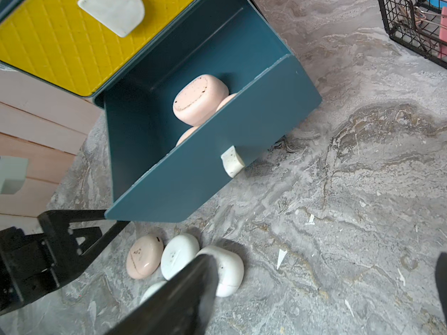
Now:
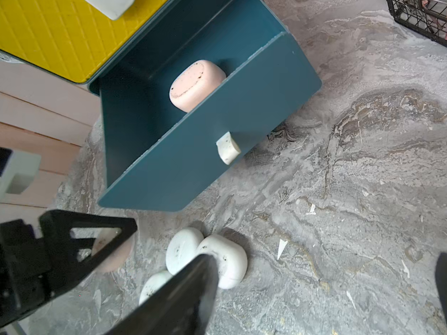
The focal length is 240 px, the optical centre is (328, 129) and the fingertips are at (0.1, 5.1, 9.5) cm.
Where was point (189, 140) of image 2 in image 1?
[195, 154]
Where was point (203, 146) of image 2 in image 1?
[208, 160]
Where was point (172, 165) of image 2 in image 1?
[177, 178]
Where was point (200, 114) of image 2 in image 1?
[207, 130]
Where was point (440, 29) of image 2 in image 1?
[433, 48]
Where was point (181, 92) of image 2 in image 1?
[185, 105]
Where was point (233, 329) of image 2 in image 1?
out of view
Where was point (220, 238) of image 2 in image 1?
[218, 249]
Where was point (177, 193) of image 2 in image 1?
[180, 206]
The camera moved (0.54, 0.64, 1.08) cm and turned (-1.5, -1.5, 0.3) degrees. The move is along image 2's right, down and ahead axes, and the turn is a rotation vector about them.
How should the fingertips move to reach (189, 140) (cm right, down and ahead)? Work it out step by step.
Match in image 1: (195, 154)
Lens distortion: small
Without the rotation = (195, 154) rotated by (1.5, 1.5, -0.3) degrees = (204, 148)
Parallax in x = 204 - 189 = 15 px
Pixels from centre = 204 - 328 = -124 px
Depth = (focal length * move right - pixels from centre * move ahead) / parallax = (240 * 0.54 - (-124) * 1.08) / 15 = (129.6 - (-133.92)) / 15 = 263.52 / 15 = 17.6 cm
Right of the camera = (x - centre x) * depth / focal length = (189 - 328) * 17.6 / 240 = -10.2 cm
Down from the camera = (y - centre y) * depth / focal length = (140 - 129) * 17.6 / 240 = 0.8 cm
From the fingertips = (right, down, depth) - fingertips = (-10.2, 0.8, 17.6) - (0.1, 5.1, 9.5) = (-10.3, -4.3, 8.1) cm
Between the fingers? no
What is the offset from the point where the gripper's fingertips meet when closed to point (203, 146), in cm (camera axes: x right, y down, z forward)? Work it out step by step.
Match in image 1: (208, 160)
Lens distortion: small
Without the rotation = (208, 160) rotated by (1.5, 1.5, -0.3) degrees = (216, 154)
Parallax in x = 216 - 203 = 13 px
Pixels from centre = 216 - 328 = -112 px
Depth = (focal length * move right - pixels from centre * move ahead) / parallax = (240 * 0.54 - (-112) * 1.08) / 13 = (129.6 - (-120.96)) / 13 = 250.56 / 13 = 19.3 cm
Right of the camera = (x - centre x) * depth / focal length = (203 - 328) * 19.3 / 240 = -10.1 cm
Down from the camera = (y - centre y) * depth / focal length = (146 - 129) * 19.3 / 240 = 1.4 cm
From the fingertips = (right, down, depth) - fingertips = (-10.1, 1.4, 19.3) - (0.1, 5.1, 9.5) = (-10.2, -3.7, 9.8) cm
Between the fingers? no
